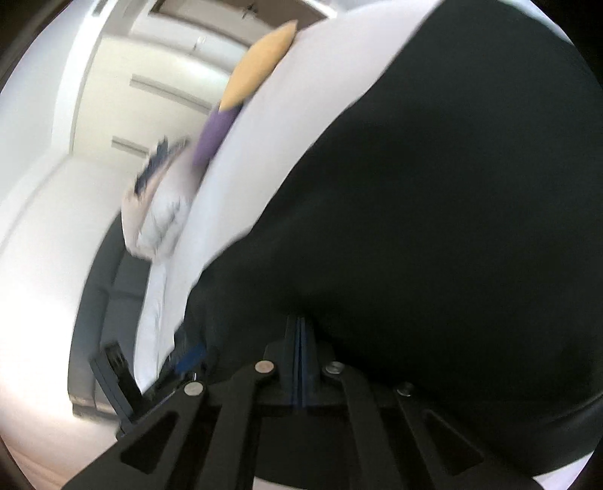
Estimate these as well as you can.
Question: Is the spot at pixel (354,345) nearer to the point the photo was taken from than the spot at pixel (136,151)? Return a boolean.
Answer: true

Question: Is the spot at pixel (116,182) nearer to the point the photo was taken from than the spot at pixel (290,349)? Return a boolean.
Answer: false

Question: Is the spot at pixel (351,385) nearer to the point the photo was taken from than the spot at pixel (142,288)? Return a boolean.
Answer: true

